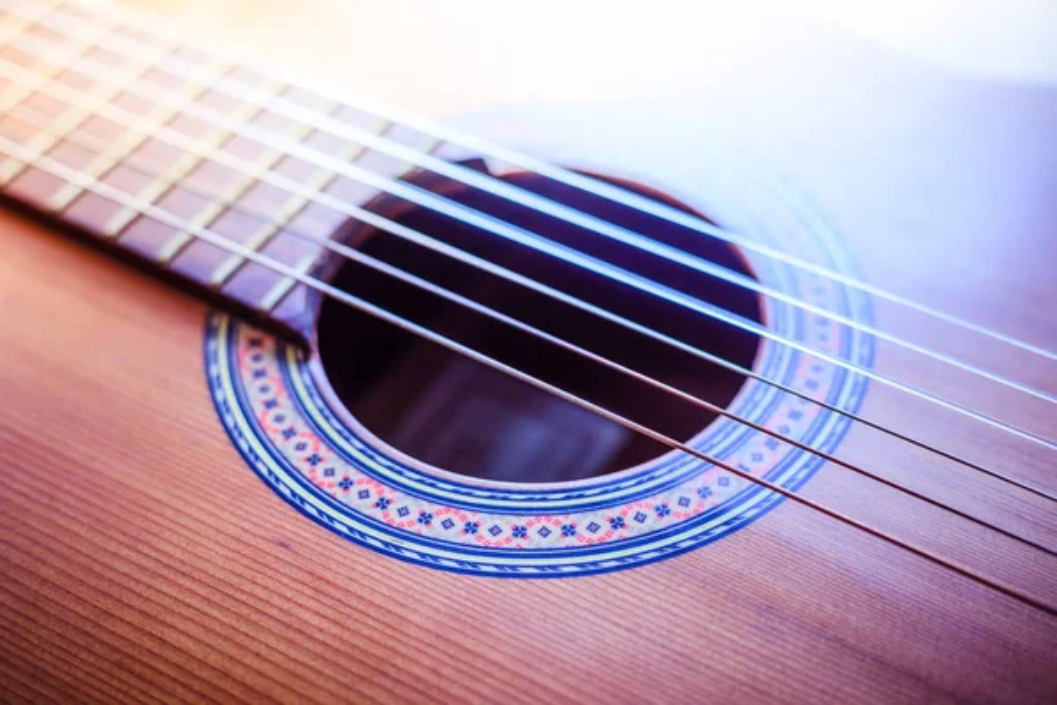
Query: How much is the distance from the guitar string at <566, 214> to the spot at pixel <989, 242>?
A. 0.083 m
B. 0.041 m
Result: A
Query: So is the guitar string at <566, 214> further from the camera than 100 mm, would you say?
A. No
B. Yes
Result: B
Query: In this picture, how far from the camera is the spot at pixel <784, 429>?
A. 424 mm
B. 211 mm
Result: B
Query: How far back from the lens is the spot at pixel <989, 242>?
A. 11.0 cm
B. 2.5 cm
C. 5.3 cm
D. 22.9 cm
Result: D
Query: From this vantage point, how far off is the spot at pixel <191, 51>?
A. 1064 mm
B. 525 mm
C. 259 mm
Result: C
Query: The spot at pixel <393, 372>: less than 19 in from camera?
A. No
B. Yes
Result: B
